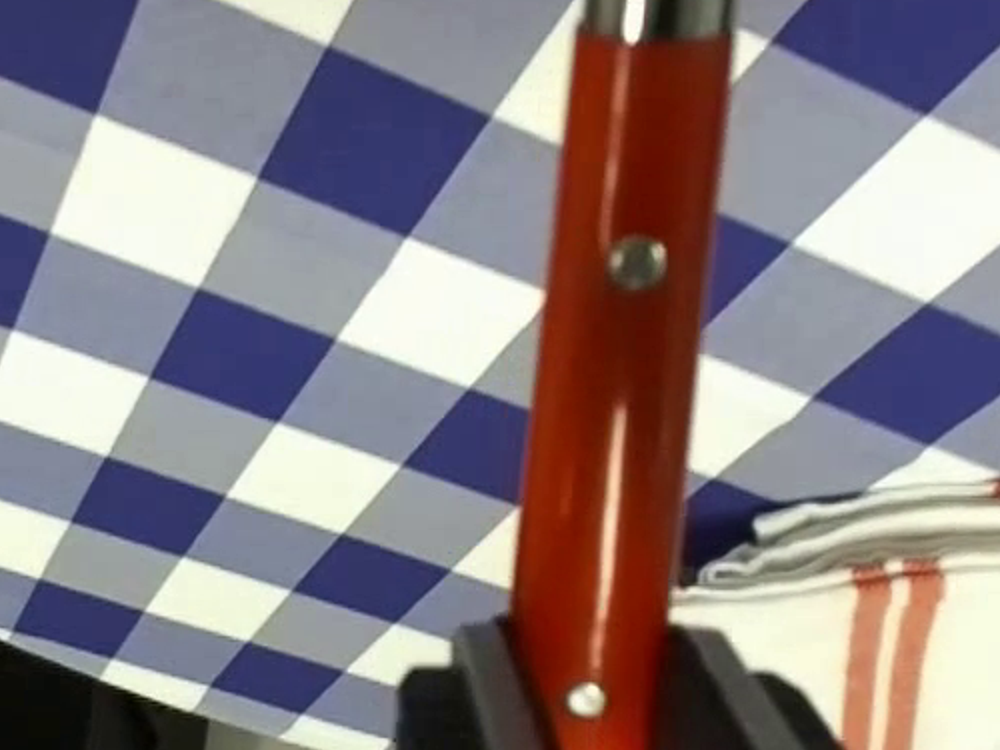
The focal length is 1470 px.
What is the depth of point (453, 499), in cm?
44.7
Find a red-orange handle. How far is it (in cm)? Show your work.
Position in the image: (605, 475)
Edge pixels: (533, 399), (689, 416)
Apparent size = sqrt((689 - 533)^2 + (416 - 399)^2) = 157 px
True size ≈ 1.6 cm
Distance = focal length * true size / apparent size = 1470 * 1.6 / 157 = 15.0 cm
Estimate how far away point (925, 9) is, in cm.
28.7
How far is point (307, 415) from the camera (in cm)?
42.0
